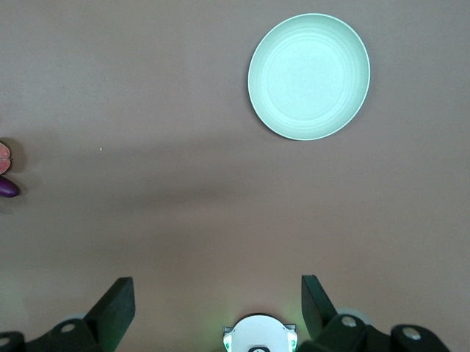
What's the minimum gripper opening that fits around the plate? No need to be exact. Close to 23 cm.
